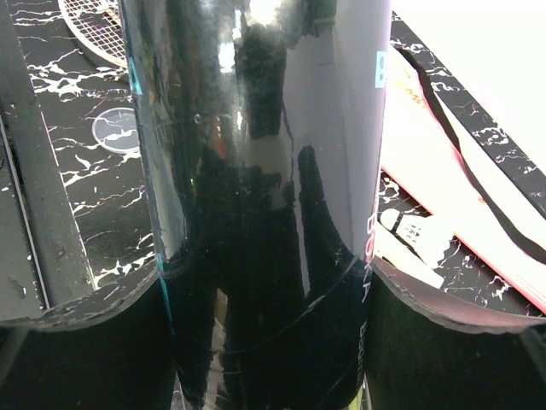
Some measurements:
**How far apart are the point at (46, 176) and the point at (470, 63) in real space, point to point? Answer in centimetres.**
72

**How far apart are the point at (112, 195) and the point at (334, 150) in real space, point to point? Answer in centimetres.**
34

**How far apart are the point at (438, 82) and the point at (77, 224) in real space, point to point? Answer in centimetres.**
65

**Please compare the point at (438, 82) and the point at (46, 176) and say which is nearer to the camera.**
point at (46, 176)

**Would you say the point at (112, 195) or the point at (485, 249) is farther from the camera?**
point at (485, 249)

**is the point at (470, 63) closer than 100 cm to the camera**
Yes

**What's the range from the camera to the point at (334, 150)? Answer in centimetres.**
7

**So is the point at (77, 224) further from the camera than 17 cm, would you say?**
Yes

